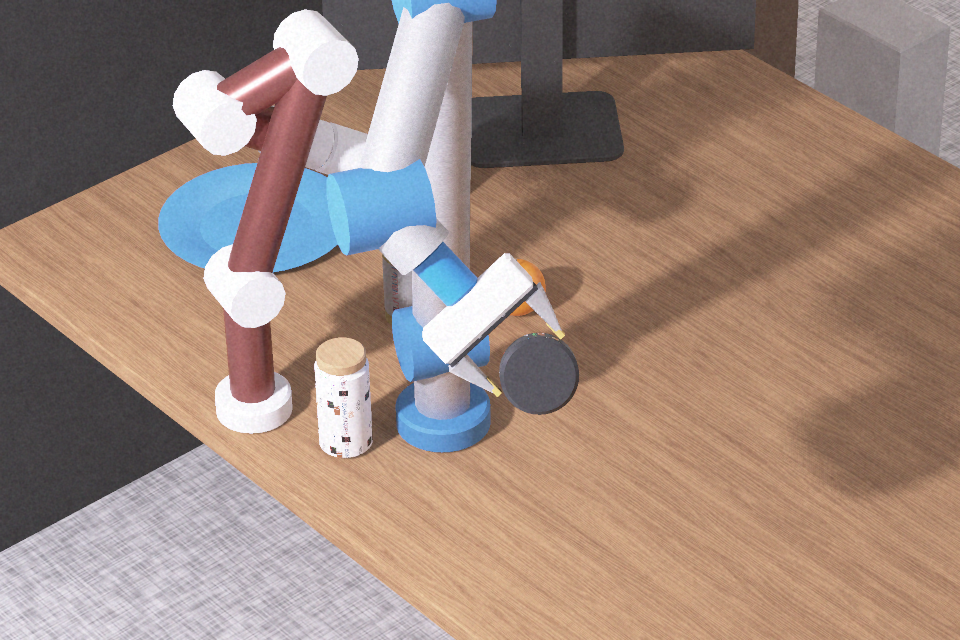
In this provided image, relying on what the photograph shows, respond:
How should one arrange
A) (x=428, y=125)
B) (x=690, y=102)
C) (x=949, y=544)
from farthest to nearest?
(x=690, y=102), (x=949, y=544), (x=428, y=125)

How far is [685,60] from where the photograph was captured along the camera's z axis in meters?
4.341

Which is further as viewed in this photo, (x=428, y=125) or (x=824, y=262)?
(x=824, y=262)

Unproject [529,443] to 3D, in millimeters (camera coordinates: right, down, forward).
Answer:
(60, 150, 3648)

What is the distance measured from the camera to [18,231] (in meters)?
4.027

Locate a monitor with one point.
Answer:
(541,47)

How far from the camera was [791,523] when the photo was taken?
352.0 cm

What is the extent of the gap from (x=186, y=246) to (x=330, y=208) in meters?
0.794

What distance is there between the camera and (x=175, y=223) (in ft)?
13.166

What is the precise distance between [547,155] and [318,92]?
2.449 feet

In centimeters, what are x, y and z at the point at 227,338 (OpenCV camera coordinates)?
(-30.5, 2.2, 362.1)

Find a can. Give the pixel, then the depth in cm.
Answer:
(539, 373), 320.8 cm

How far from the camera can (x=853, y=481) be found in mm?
3579

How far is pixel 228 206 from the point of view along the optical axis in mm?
4058

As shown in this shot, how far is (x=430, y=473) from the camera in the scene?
11.830 ft

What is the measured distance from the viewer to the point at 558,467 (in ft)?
11.845

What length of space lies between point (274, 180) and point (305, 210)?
0.547 m

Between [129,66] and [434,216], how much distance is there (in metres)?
1.173

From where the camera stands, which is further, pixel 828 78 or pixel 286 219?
pixel 828 78
